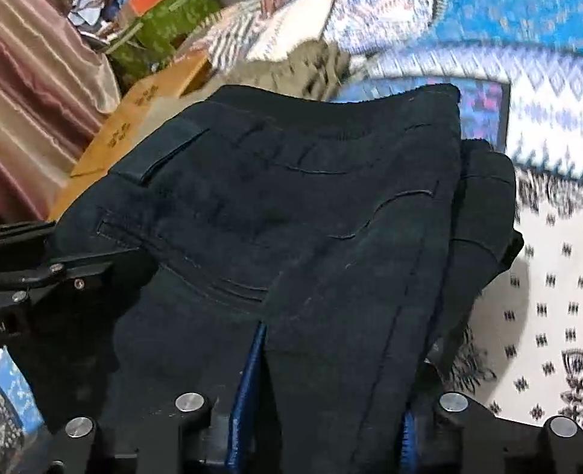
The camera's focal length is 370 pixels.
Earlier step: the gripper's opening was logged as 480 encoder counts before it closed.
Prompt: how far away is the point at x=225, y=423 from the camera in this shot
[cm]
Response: approximately 7.2 cm

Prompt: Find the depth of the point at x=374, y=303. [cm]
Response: approximately 9.9 cm

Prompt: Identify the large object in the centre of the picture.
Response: It is a dark piece of clothing that looks like a pair of black pants.

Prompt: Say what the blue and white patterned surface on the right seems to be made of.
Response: Woven or printed fabric

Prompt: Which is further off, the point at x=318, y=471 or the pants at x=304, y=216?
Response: the pants at x=304, y=216

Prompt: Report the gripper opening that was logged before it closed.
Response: 480 encoder counts

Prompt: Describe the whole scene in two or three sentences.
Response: A dark garment, probably a pair of black pants, is bunched up in the middle of the view, with black gripper parts at the left and bottom edges. Beneath and behind it is a blue and white patterned cloth, with plaid, green and orange-brown items in the upper left.

